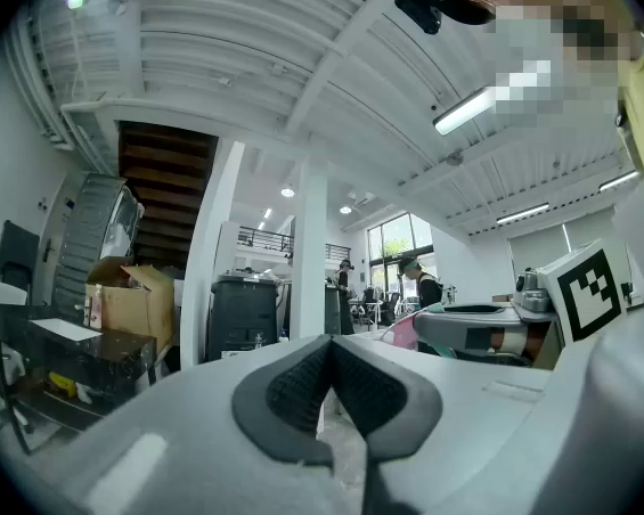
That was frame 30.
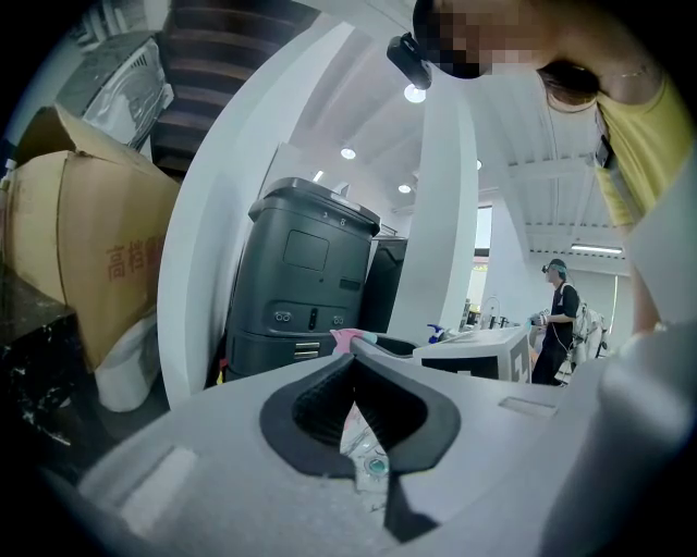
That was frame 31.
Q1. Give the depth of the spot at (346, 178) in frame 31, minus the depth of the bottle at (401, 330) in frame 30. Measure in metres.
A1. 5.59 metres

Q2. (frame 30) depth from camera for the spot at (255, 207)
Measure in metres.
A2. 6.63 metres

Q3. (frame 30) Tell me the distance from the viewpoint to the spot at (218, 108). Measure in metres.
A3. 1.14 metres

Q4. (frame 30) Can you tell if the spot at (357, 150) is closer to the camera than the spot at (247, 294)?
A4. no

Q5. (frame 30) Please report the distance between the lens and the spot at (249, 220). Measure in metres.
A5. 6.61 metres

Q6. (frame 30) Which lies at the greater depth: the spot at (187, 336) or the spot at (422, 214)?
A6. the spot at (422, 214)

